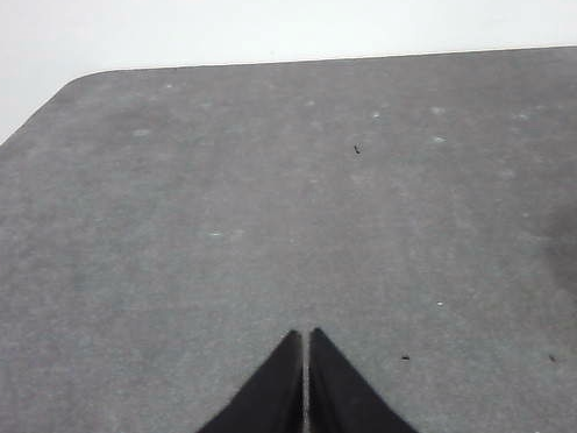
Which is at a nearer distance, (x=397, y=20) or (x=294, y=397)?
(x=294, y=397)

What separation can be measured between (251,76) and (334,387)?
607 mm

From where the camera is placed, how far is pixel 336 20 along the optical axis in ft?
2.224

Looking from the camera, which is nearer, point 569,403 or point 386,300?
point 569,403

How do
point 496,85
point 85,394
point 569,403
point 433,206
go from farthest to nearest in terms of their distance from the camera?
point 496,85 > point 433,206 > point 85,394 > point 569,403

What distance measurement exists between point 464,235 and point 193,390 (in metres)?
0.203

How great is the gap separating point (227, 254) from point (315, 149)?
164 millimetres

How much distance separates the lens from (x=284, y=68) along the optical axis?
685mm

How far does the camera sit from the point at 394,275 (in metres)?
0.323

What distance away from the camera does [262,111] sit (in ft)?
1.853

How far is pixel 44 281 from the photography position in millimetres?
342

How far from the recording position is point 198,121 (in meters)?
0.550

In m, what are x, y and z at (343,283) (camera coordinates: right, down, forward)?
(0.034, 0.041, 0.320)

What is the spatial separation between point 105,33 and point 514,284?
0.592 meters

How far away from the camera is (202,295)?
32.0cm

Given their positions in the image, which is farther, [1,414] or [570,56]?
[570,56]

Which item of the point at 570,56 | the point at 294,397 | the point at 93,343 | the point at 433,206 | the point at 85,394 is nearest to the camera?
the point at 294,397

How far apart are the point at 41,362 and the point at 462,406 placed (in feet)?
0.705

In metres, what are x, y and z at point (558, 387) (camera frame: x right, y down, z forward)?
(0.128, 0.081, 0.247)

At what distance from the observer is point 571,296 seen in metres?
0.297

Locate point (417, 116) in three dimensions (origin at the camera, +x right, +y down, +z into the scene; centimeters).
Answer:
(12.9, -10.0, 52.5)

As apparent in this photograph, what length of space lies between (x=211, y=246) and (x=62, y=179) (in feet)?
0.582

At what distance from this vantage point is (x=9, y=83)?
71.4 centimetres
